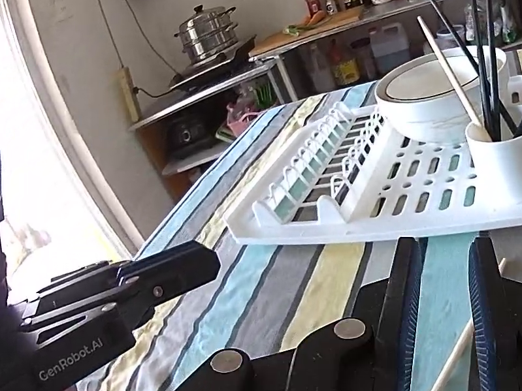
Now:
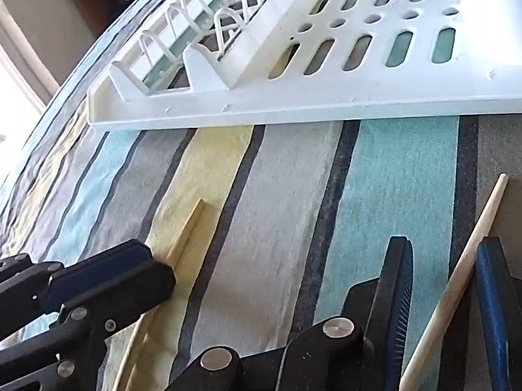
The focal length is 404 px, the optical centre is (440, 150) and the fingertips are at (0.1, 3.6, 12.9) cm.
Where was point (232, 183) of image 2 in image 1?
[355, 274]
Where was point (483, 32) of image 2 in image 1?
[489, 190]
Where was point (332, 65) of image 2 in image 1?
[408, 210]
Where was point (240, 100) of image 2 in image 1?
[355, 229]
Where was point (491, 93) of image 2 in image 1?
[493, 219]
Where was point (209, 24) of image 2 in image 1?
[314, 178]
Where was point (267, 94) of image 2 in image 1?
[372, 225]
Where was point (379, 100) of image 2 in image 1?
[437, 226]
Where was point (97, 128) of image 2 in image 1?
[237, 242]
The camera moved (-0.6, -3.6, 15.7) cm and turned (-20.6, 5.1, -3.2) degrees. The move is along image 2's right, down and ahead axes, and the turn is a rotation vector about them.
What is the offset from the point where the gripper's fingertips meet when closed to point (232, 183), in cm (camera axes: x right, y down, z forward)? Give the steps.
Match in image 1: (355, 274)
Lens distortion: too large to triangulate
Depth by eye ≈ 16.4 cm
Right of the camera ≈ -9.3 cm
Down from the camera ≈ 1.4 cm
Offset = (right, down, depth) - fingertips = (-9.3, 1.4, 16.4) - (0.1, 3.6, 12.9) = (-9.4, -2.2, 3.5) cm
Between the fingers? no
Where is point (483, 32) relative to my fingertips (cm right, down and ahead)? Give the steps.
Match in image 1: (489, 190)
Lens distortion: small
With the camera's turn undone = (489, 190) rotated by (20.6, -5.1, 3.2) degrees = (455, 44)
Parallax in x = 455 - 483 = -28 px
Pixels from centre = 455 - 440 = 15 px
Depth = (focal length × move right - pixels from centre × move ahead) / parallax = (404 × (-0.6) - 15 × 15.7) / (-28) = (-242.4 - 235.5) / (-28) = -477.9 / (-28) = 17.1 cm
Right of the camera ≈ 1.9 cm
Down from the camera ≈ -5.2 cm
Offset = (right, down, depth) - fingertips = (1.9, -5.2, 17.1) - (0.1, 3.6, 12.9) = (1.8, -8.8, 4.2) cm
Between the fingers? no
